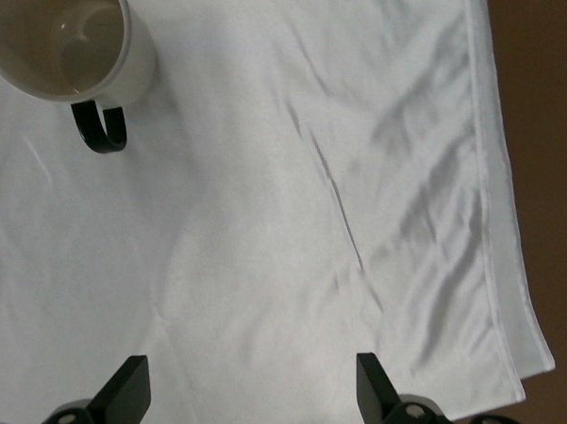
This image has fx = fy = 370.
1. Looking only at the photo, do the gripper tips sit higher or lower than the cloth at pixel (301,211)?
lower
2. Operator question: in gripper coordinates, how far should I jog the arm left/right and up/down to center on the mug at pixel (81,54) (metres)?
0.15 left / 0.19 up
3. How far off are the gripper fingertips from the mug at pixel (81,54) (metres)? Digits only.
0.29
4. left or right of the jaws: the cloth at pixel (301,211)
right
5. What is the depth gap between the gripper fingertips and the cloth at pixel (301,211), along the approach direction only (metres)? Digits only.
0.19
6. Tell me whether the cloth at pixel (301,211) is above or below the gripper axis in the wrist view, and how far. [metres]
0.05 up
